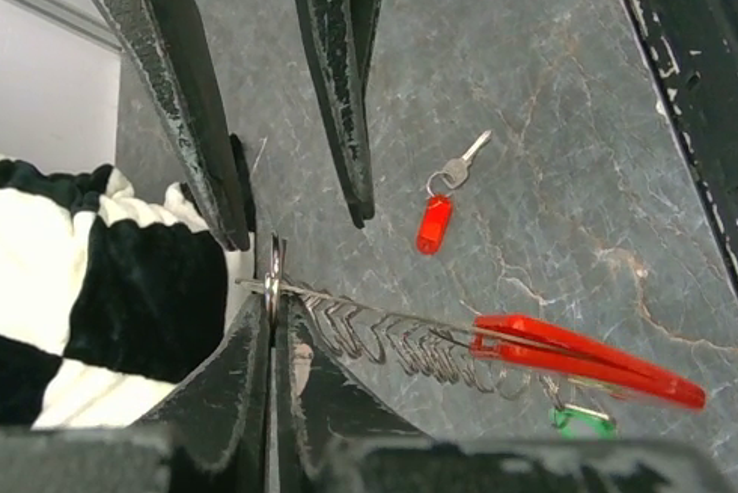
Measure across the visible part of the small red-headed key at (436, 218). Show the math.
Real size: about 5.0 cm
Edges: (424, 254), (444, 195)
Size in the image = sqrt((444 - 424)^2 + (254 - 195)^2) = 62 px
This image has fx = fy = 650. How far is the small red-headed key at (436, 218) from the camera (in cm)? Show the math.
Distance = focal length * real size / size in the image = 650 * 5.0 / 62 = 52.4 cm
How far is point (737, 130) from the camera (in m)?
0.382
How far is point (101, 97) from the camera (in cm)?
105.7
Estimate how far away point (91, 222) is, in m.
0.620
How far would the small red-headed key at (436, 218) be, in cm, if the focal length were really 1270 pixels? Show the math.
Distance = focal length * real size / size in the image = 1270 * 5.0 / 62 = 102.4 cm
